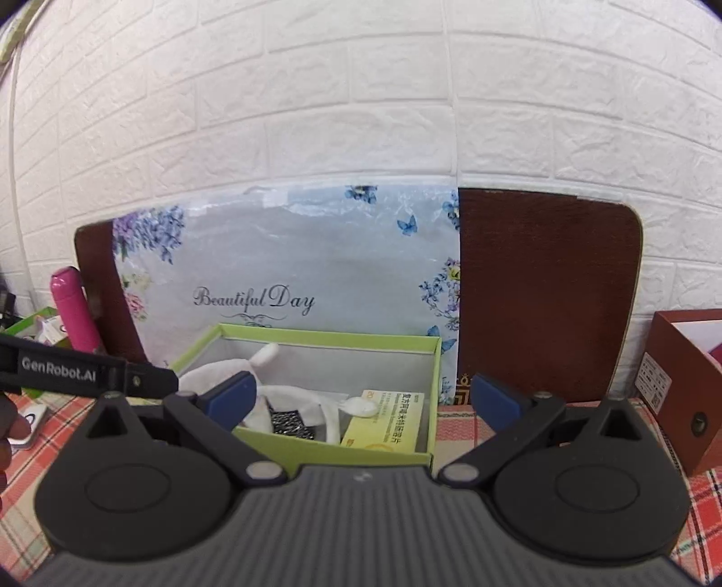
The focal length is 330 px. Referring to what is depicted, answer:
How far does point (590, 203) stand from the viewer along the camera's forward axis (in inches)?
10.69

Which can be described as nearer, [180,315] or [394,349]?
[394,349]

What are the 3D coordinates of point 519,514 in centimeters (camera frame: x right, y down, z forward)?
(2.6, 3.6, 4.2)

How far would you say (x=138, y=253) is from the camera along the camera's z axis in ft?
1.327

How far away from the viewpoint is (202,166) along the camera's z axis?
1.201 ft

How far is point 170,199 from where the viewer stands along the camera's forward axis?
393mm

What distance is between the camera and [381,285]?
0.347 m

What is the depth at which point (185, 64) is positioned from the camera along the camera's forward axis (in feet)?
1.043

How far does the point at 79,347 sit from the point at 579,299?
769mm

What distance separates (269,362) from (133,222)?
0.285m

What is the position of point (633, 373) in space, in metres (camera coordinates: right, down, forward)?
(0.364, 0.108, 0.330)

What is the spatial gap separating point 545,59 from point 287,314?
15.99 inches

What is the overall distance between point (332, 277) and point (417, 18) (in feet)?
0.977

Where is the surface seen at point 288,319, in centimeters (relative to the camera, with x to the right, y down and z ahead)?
(-8.6, 3.2, 38.5)

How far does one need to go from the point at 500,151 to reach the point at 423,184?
88 millimetres

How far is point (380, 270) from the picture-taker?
341 mm

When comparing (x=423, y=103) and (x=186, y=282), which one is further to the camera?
(x=186, y=282)

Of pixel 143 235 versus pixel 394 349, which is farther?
pixel 143 235

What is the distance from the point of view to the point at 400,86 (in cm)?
29.2

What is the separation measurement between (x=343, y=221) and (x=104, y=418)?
11.47 inches

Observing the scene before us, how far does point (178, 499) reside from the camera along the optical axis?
43 millimetres
